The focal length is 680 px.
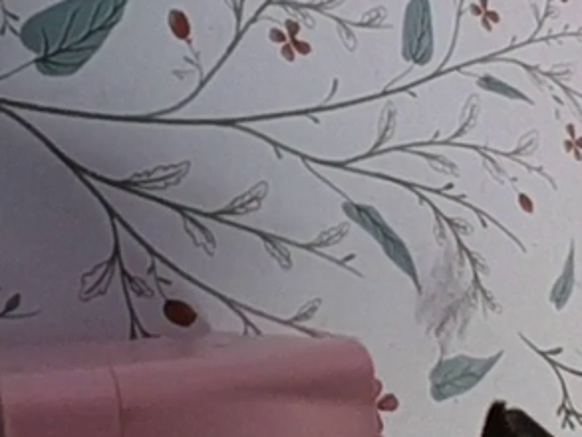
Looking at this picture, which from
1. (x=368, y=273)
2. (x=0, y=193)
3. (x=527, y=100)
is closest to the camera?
(x=0, y=193)

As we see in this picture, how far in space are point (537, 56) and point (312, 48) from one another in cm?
10.5

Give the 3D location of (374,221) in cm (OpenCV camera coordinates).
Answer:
(2.3, 0.1, 18.8)

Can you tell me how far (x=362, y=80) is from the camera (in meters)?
0.193

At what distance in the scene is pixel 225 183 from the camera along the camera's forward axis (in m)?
0.166

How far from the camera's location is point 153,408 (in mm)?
89

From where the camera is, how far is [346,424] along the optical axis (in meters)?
0.104

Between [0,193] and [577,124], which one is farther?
[577,124]

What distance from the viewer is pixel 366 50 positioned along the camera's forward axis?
19.6 cm

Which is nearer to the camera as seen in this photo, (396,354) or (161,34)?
(161,34)

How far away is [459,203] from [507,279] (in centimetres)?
3.1

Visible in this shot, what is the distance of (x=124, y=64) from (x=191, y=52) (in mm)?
19

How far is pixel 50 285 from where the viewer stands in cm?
14.1

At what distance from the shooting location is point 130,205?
6.00 inches

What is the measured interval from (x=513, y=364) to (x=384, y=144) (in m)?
0.085

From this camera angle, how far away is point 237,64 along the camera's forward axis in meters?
0.172

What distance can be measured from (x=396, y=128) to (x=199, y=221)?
0.229 ft

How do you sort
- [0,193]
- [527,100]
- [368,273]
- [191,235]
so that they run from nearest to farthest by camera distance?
[0,193] < [191,235] < [368,273] < [527,100]

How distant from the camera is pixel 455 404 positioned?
196 millimetres

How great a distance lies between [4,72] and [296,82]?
0.078 meters

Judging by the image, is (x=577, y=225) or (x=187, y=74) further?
(x=577, y=225)

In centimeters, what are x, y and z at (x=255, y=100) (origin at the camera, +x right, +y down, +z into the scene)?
(-0.9, -3.1, 17.3)

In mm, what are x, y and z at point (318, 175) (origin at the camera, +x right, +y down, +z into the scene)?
(7, -11, 181)
